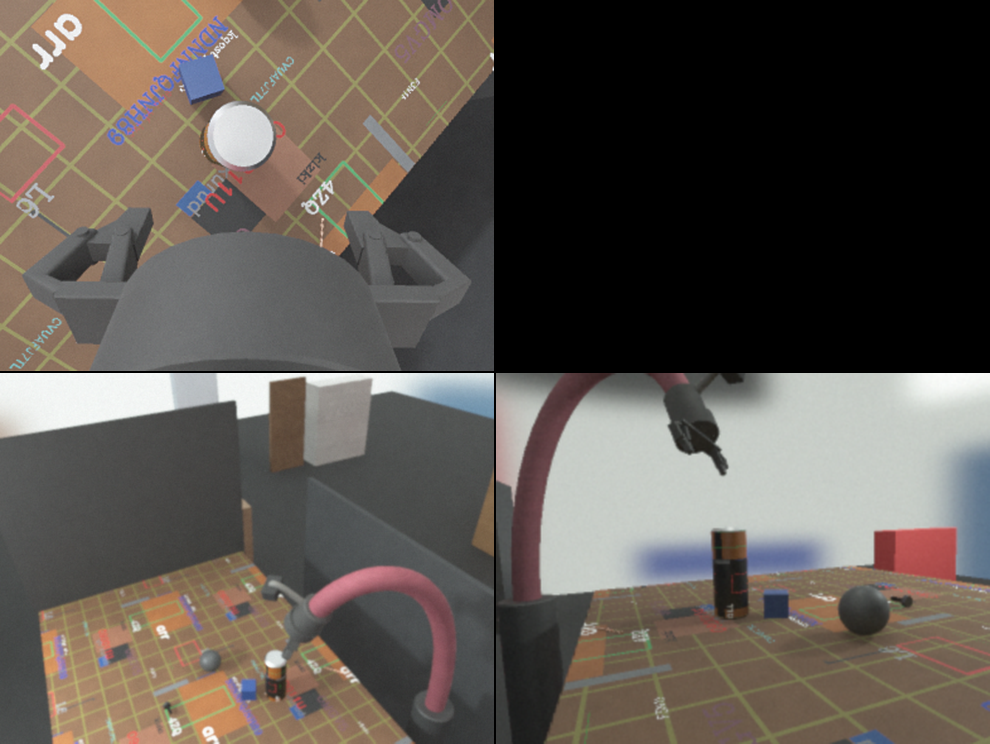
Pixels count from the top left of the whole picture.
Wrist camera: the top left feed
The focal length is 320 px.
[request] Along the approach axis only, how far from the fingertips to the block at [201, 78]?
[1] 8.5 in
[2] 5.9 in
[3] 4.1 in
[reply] 1
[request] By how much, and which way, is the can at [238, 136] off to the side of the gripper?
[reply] 0.3 in to the left
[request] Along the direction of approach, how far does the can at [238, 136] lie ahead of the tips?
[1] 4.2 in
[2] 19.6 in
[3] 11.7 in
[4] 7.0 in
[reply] 1
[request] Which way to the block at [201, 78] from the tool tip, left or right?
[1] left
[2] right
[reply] 1
